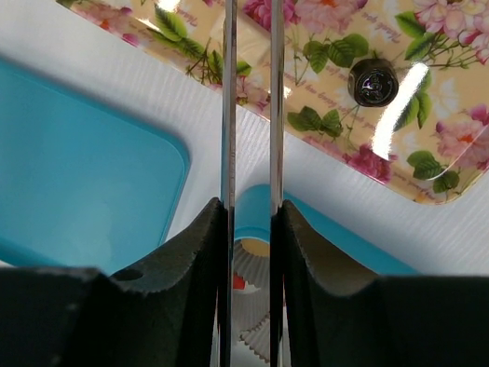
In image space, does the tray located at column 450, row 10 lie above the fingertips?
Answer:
Yes
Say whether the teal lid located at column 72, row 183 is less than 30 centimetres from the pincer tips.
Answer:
Yes
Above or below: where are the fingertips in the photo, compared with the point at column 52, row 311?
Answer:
Above
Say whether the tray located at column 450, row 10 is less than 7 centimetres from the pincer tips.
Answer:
No
